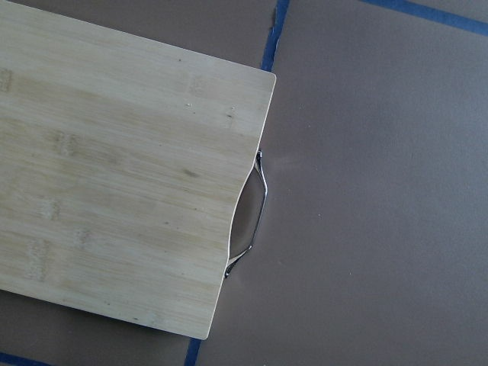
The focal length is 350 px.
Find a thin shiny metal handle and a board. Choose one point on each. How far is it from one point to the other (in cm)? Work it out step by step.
Thin shiny metal handle: pixel (258, 167), depth ~ 31.2 cm
Board: pixel (131, 133), depth ~ 29.7 cm
Offset in the image plane ~ 11.1 cm
Depth offset = 31.2 - 29.7 = 1.5 cm
Straight-line distance = sqrt(offset in the image plane**2 + depth offset**2) = sqrt(11.1**2 + 1.5**2) = 11.2 cm
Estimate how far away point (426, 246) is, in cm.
32.3
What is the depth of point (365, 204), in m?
0.318
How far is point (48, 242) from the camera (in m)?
0.304
